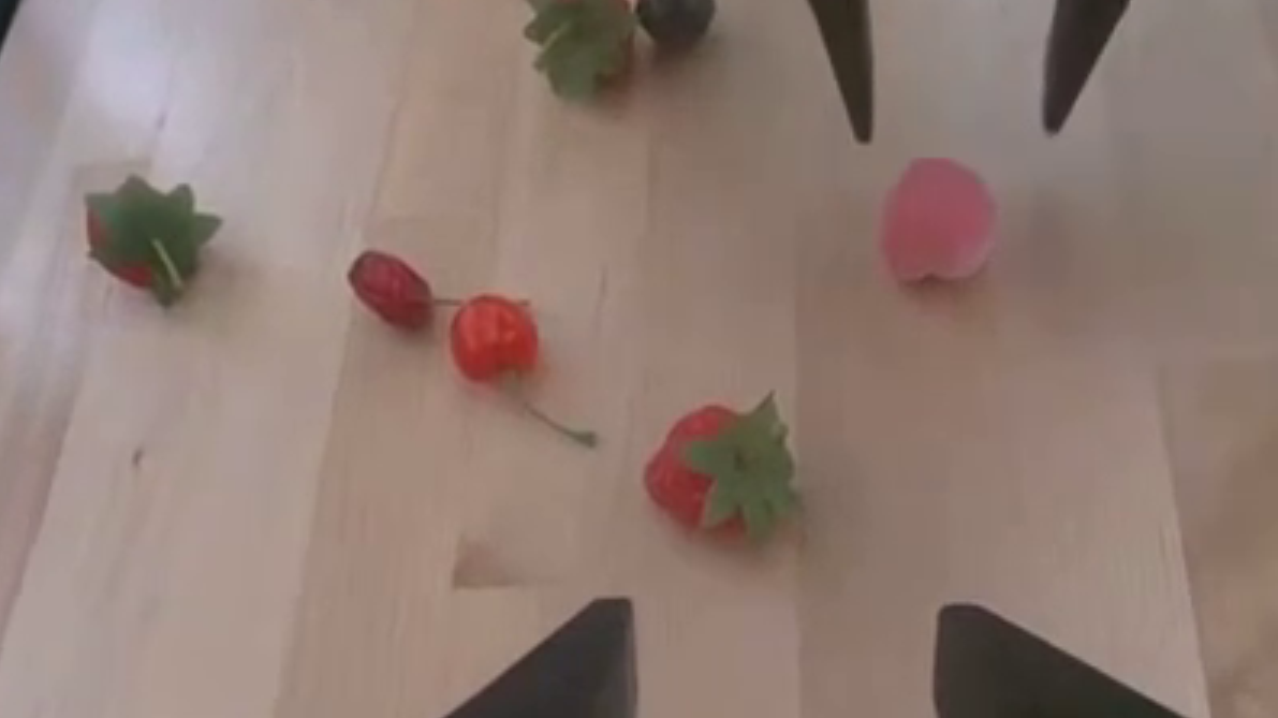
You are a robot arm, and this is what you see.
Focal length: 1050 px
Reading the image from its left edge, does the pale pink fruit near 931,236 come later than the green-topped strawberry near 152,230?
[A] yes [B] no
A
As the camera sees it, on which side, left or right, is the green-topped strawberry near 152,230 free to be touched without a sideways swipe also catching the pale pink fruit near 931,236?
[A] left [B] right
A
